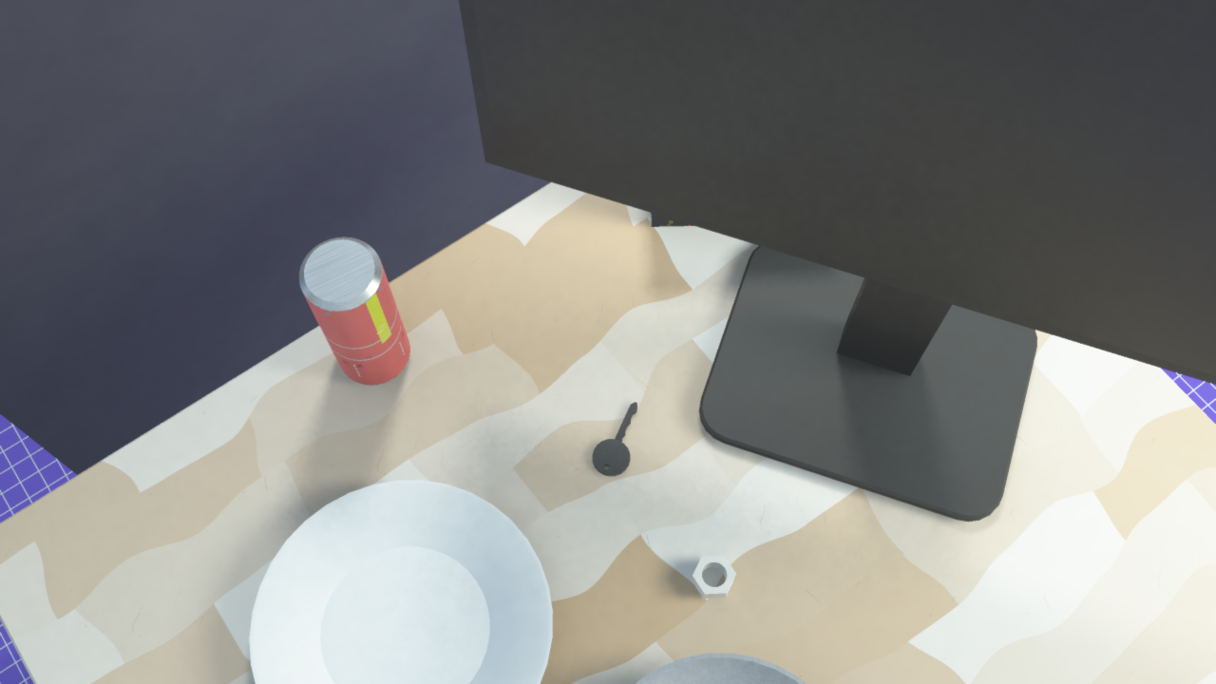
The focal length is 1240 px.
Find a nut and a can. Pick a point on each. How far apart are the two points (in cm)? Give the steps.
Nut: pixel (716, 563), depth ≈ 84.1 cm
Can: pixel (355, 310), depth ≈ 78.9 cm
Gap across the image ≈ 28.9 cm
Depth gap = 84.1 - 78.9 = 5.2 cm
Total distance = √(gap across the image² + depth gap²) = √(28.9² + 5.2²) = 29.4 cm
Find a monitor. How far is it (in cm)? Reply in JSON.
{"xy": [893, 189], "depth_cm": 68.0}
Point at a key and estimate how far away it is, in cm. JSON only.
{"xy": [615, 449], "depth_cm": 88.1}
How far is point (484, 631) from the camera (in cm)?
82.8
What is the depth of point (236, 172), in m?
1.221
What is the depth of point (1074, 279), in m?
0.698
